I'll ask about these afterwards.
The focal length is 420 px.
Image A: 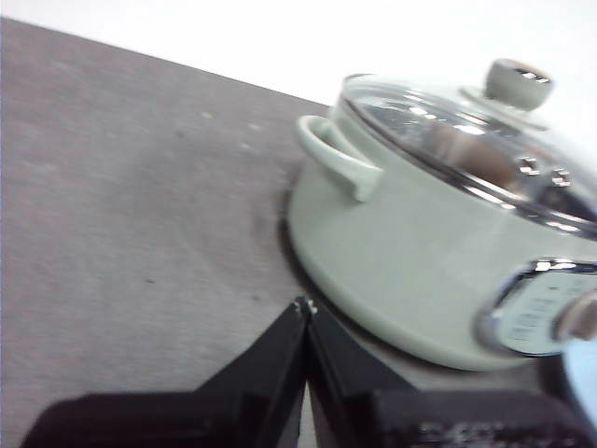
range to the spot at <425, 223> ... 245 mm
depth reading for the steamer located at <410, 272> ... 258 mm
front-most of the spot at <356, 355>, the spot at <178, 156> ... the spot at <356, 355>
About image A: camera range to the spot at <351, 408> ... 68 mm
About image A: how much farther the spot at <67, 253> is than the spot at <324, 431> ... 191 mm
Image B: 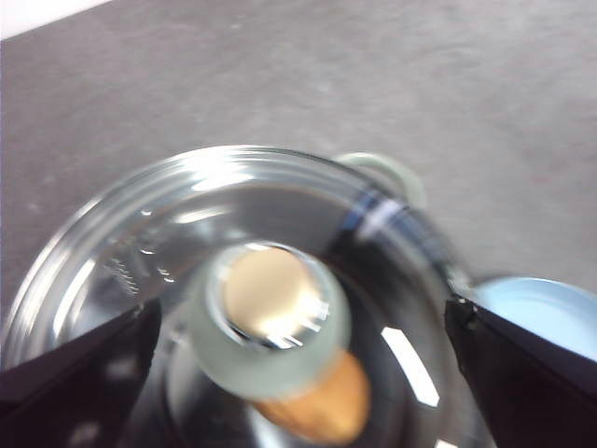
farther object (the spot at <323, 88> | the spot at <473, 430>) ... the spot at <323, 88>
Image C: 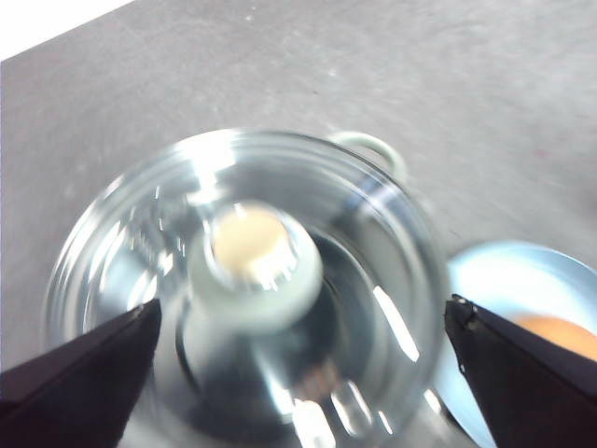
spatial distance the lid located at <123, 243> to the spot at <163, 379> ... 112 mm
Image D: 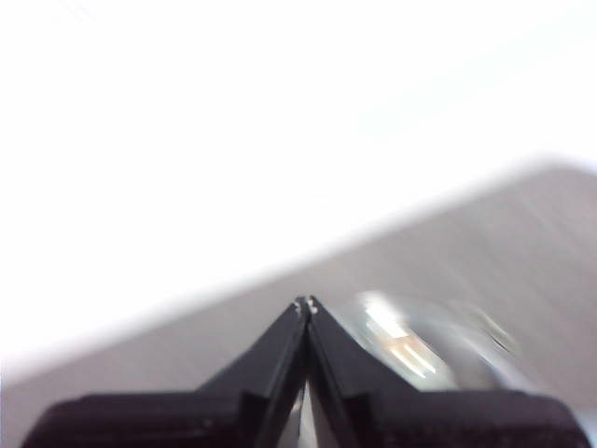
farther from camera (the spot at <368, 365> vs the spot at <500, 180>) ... the spot at <500, 180>
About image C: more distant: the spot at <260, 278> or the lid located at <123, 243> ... the lid located at <123, 243>
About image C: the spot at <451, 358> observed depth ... 370 mm
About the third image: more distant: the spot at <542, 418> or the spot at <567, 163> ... the spot at <567, 163>
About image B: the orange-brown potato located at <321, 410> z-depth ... 239 mm
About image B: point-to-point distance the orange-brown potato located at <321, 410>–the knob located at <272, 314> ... 97 mm
